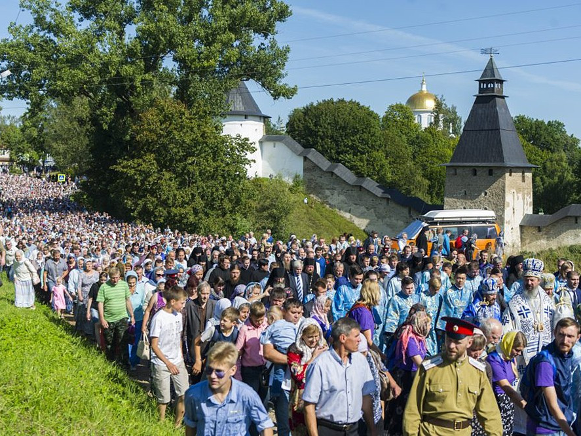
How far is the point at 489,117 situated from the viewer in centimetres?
5057

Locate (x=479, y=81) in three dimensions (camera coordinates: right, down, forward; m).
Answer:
(13.46, -9.69, 51.41)

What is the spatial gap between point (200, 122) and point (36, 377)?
99.7 feet

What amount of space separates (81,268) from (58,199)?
128ft

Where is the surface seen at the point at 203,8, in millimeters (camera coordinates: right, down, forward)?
(-5109, -12289, 42195)

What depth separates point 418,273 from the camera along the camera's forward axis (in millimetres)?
12542

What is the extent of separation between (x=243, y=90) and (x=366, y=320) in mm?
52000

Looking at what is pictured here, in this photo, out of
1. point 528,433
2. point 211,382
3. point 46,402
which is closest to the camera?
point 211,382

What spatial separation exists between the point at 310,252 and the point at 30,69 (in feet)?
103

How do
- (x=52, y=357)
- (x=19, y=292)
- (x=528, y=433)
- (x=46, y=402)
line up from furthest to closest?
(x=19, y=292), (x=52, y=357), (x=46, y=402), (x=528, y=433)

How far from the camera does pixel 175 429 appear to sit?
8.18 m

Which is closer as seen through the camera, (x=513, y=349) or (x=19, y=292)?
(x=513, y=349)

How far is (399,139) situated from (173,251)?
2348 inches

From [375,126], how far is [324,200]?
14.4 meters

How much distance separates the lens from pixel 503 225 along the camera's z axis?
47.9m

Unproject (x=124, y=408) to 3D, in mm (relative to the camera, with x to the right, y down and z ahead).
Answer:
(-1960, 2255, 8502)

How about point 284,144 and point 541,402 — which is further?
point 284,144

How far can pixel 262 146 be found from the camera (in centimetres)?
5867

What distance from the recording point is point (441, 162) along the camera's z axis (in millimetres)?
79318

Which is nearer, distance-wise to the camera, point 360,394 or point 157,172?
point 360,394

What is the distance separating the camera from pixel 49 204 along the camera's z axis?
49968 millimetres

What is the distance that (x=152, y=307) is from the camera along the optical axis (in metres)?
10.0

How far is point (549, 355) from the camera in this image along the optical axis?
5805 mm
